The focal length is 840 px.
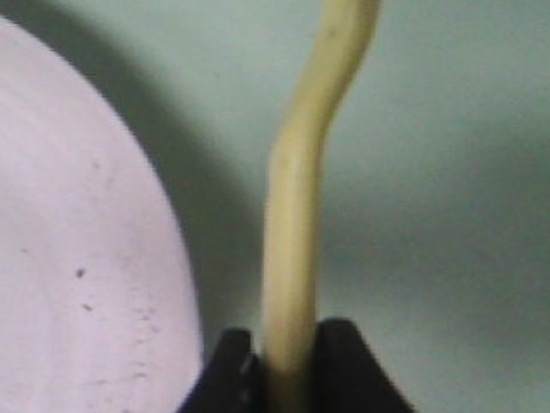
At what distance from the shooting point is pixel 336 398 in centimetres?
9.4

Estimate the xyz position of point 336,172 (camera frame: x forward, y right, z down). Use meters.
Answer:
(0.227, 0.017, -0.009)

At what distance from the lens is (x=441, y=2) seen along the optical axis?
227 millimetres

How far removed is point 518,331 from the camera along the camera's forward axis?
0.742 feet

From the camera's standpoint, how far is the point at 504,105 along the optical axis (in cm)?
22.7

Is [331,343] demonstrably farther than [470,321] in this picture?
No

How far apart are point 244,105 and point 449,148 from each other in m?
0.06

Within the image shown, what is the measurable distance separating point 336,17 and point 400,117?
0.406ft

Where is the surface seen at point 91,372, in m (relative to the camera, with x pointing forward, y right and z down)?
(0.222, -0.047, 0.043)

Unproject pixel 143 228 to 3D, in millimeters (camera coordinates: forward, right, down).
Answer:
(213, -33, 6)

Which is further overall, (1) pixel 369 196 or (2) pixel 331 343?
(1) pixel 369 196

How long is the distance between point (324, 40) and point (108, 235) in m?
0.13

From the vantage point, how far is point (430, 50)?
0.746 feet

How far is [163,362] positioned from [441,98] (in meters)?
0.10

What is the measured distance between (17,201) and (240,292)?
0.06 metres

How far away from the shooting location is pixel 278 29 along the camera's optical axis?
0.23 m

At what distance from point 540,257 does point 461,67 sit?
2.17 inches

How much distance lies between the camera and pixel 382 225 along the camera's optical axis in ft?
0.74

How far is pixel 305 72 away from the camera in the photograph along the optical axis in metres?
0.11

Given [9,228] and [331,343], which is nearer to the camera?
[331,343]

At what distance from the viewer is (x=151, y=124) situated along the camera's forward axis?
22.7 cm
